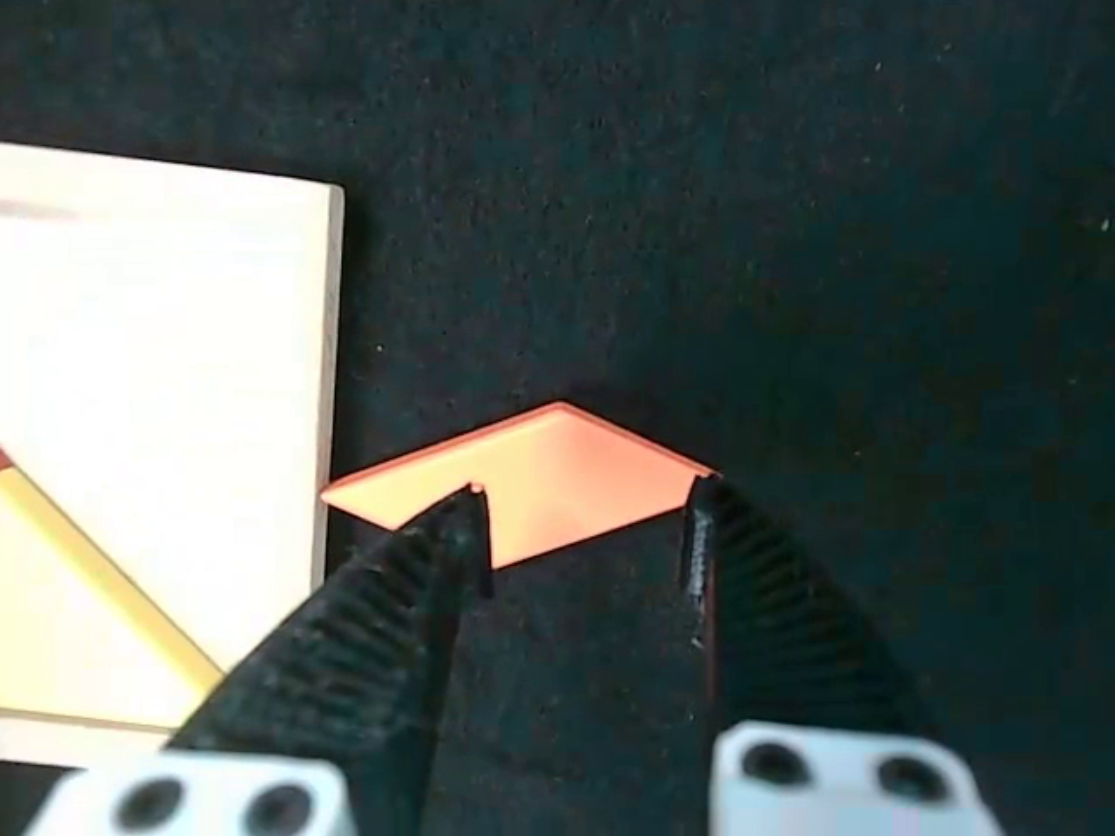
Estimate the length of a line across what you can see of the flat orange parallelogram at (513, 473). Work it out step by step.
Physical size ≈ 2.7 cm
Edges: (496, 423), (541, 553)
Apparent size = √((541 - 496)² + (553 - 423)²) = 138 px
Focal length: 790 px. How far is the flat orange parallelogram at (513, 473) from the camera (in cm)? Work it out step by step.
Depth = focal length · physical size / apparent size = 790 · 2.7 / 138 = 15.5 cm
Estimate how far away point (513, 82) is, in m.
0.136
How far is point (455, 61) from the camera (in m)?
0.136
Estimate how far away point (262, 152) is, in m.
0.139
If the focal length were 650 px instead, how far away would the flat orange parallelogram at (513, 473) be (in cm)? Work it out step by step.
Depth = focal length · physical size / apparent size = 650 · 2.7 / 138 = 12.7 cm
